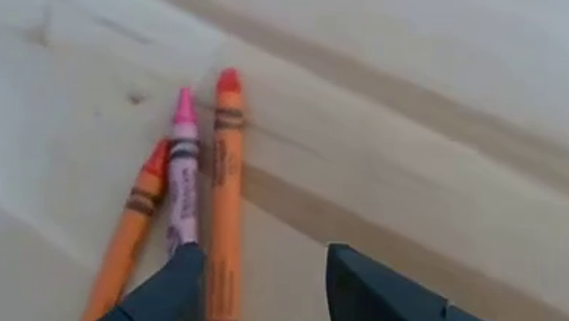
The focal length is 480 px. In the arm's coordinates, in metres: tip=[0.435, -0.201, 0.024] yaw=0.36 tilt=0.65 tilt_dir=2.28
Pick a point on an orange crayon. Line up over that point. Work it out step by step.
Orange crayon: pixel (224, 295)
Spot straight below the gripper: (291, 271)
Offset right in the picture ≈ -0.019 m
Offset up in the picture ≈ -0.007 m
Picture right, in the arm's axes = (cos(yaw), sin(yaw)) = (cos(0.36), sin(0.36)) = (0.936, 0.352)
Picture up, in the arm's axes = (-sin(yaw), cos(yaw)) = (-0.352, 0.936)
Move = offset right · picture right + offset up · picture up = -0.019 · (0.936, 0.352) + (-0.007) · (-0.352, 0.936) = (-0.015, -0.013) m
Goal = tip + move = (0.435, -0.201) + (-0.015, -0.013) = (0.420, -0.214) m
Distance to move = √((-0.015)² + (-0.013)²) = 0.01985 m
Already lined up (within 0.02 m)? 0.01985 < 0.02, so yes
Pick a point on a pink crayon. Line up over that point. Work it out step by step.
Pink crayon: pixel (184, 136)
Spot straight below the gripper: (291, 271)
Offset right in the picture ≈ -0.031 m
Offset up in the picture ≈ 0.040 m
Picture right, in the arm's axes = (cos(yaw), sin(yaw)) = (cos(0.36), sin(0.36)) = (0.936, 0.352)
Picture up, in the arm's axes = (-sin(yaw), cos(yaw)) = (-0.352, 0.936)
Move = offset right · picture right + offset up · picture up = -0.031 · (0.936, 0.352) + 0.040 · (-0.352, 0.936) = (-0.043, 0.027) m
Goal = tip + move = (0.435, -0.201) + (-0.043, 0.027) = (0.392, -0.174) m
Distance to move = √((-0.043)² + 0.027²) = 0.051 m
Already lined up (within 0.02 m)? 0.051 ≥ 0.02, so no
